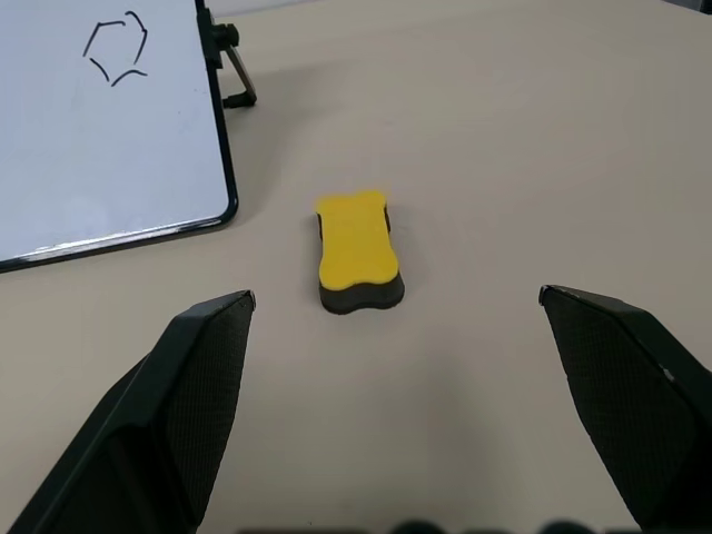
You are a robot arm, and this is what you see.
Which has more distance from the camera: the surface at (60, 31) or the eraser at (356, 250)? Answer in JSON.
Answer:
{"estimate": "surface at (60, 31)"}
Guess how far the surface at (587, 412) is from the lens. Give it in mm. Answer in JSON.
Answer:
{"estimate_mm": 84}
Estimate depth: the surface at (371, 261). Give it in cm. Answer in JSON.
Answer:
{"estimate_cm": 18.2}
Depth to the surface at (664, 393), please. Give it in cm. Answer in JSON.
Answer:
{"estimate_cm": 6.3}
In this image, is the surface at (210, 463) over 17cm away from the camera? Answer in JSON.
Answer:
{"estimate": false}
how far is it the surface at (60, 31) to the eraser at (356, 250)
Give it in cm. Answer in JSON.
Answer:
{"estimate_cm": 21.0}
